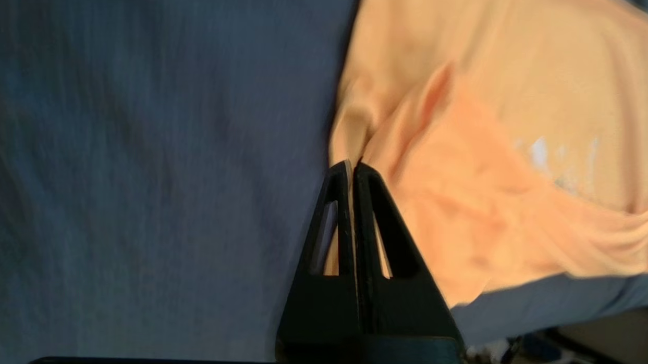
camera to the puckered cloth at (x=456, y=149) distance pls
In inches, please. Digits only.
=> 9.5
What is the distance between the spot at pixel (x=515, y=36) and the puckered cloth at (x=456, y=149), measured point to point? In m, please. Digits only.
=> 0.137
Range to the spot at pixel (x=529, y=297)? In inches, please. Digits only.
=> 15.1
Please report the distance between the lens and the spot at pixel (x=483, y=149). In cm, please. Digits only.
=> 25.6
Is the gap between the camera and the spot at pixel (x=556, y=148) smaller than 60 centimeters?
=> Yes.
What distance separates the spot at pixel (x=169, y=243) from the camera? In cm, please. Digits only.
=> 17.4
